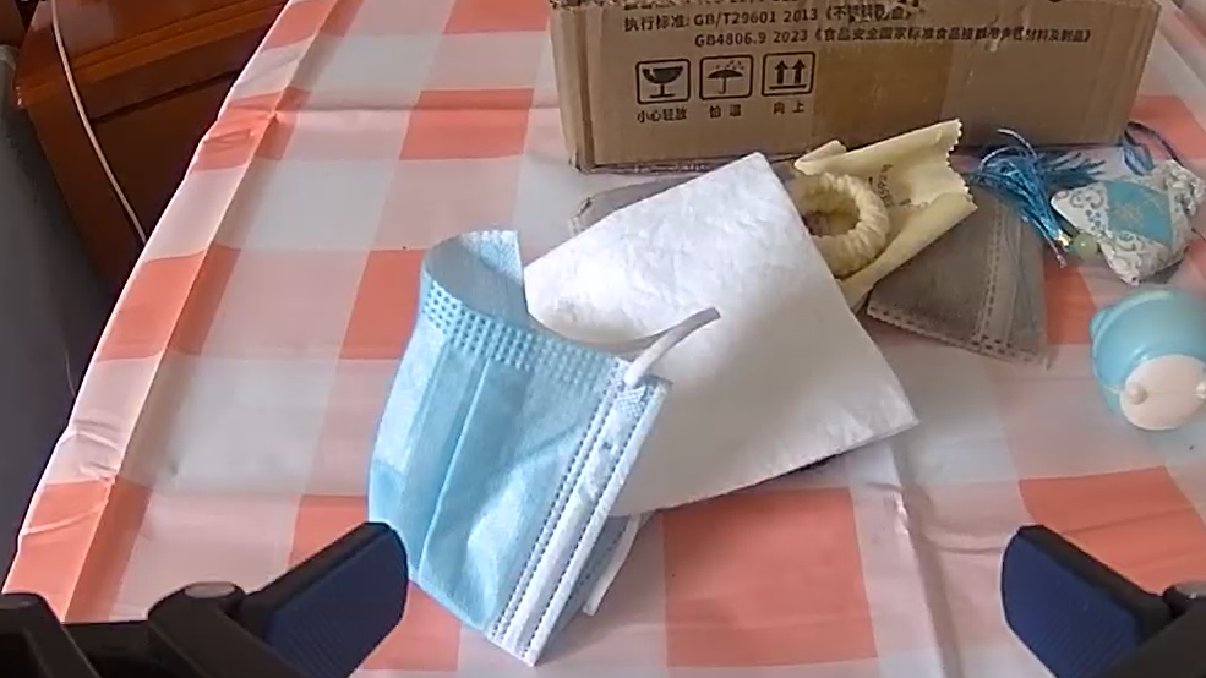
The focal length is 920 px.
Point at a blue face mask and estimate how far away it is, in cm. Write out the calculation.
Location: (508, 436)
Endpoints: (390, 390), (621, 486)
Span in the image = sqrt((621 - 390)^2 + (486 - 390)^2) = 250 px
Physical span: about 6.0 cm
Depth = focal length * physical span / span in the image = 920 * 6.0 / 250 = 22.1 cm
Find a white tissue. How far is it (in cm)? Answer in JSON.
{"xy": [780, 386], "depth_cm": 26.5}
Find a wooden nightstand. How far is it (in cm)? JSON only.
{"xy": [162, 27], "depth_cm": 58.3}
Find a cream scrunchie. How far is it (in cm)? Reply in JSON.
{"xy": [841, 209], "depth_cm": 32.5}
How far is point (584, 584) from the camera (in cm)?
22.5
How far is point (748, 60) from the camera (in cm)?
33.6
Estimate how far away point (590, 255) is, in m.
0.30
